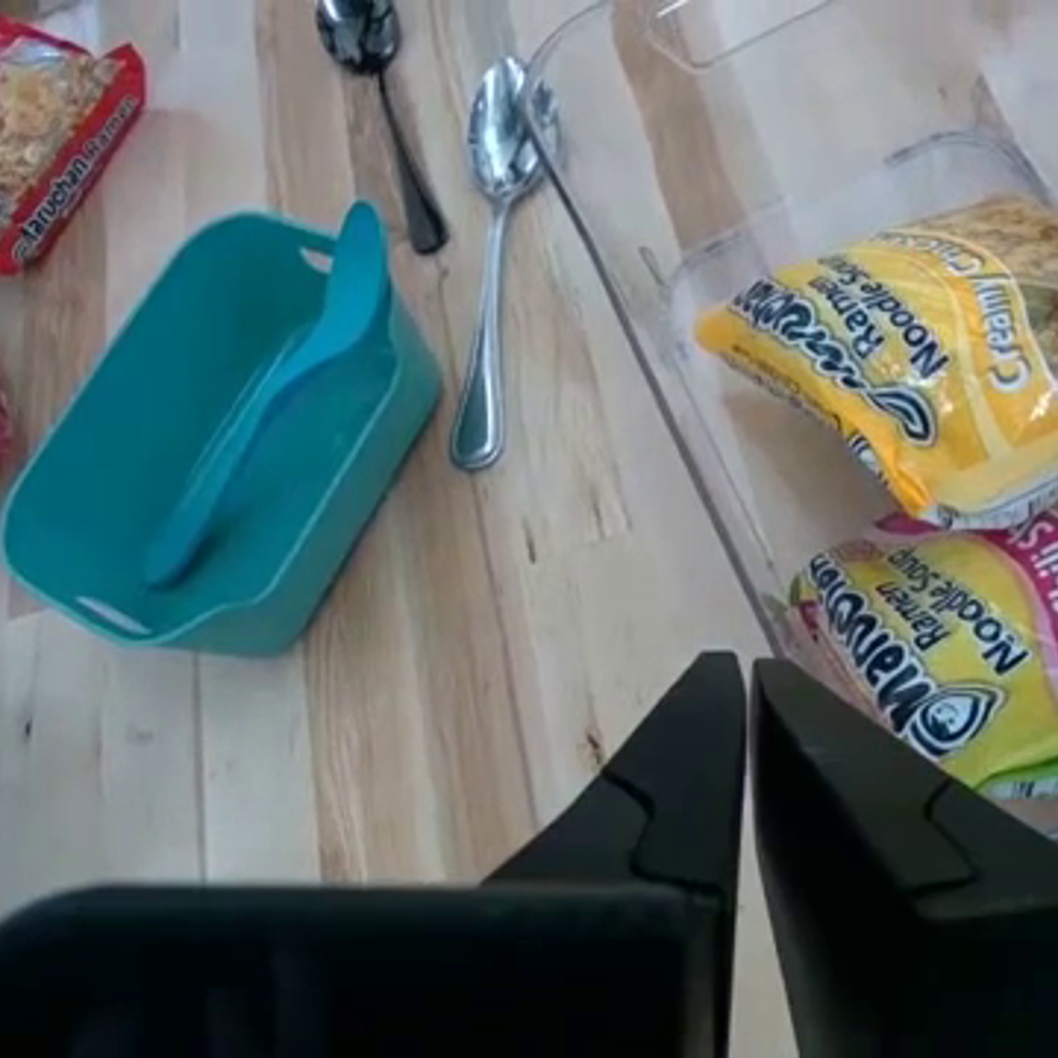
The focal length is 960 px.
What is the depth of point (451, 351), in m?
0.383
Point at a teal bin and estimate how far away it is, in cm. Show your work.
Pixel: (230, 307)
Opposite edges: (104, 362), (360, 533)
Apparent size = √((360 - 104)² + (533 - 362)²) = 308 px
Physical size ≈ 11.4 cm
Depth = focal length × physical size / apparent size = 960 × 11.4 / 308 = 35.5 cm
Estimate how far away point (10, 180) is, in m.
0.439
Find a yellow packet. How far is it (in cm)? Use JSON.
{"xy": [1000, 339], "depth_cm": 23.7}
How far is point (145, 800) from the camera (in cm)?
34.5
